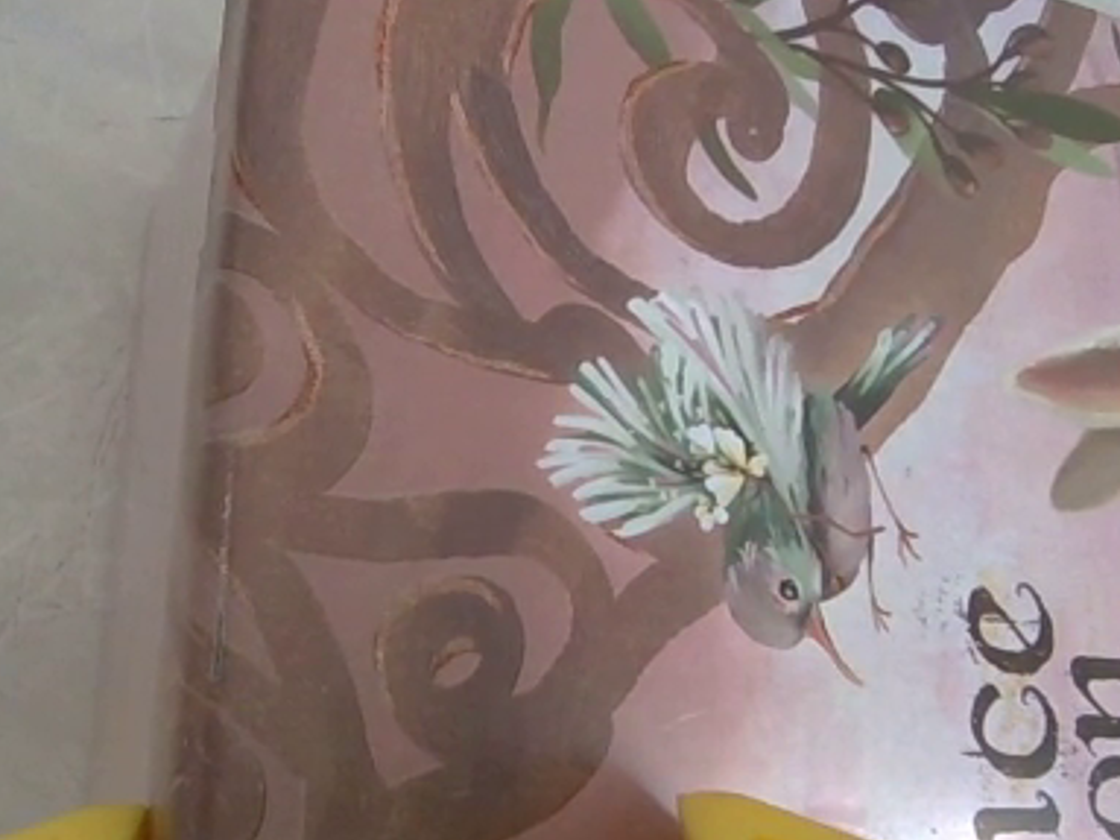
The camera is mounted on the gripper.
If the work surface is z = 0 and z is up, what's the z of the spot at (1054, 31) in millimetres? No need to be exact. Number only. 86
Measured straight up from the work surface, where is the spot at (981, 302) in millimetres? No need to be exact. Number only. 86
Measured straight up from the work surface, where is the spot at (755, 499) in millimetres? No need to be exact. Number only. 86
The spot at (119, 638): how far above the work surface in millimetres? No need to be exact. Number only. 0
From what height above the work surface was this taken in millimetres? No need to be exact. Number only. 166
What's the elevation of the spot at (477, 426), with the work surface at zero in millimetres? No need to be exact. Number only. 85
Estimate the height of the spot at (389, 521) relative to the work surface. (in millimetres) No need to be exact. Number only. 85
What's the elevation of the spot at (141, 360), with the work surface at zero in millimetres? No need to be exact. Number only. 0
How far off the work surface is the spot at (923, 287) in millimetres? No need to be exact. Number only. 86
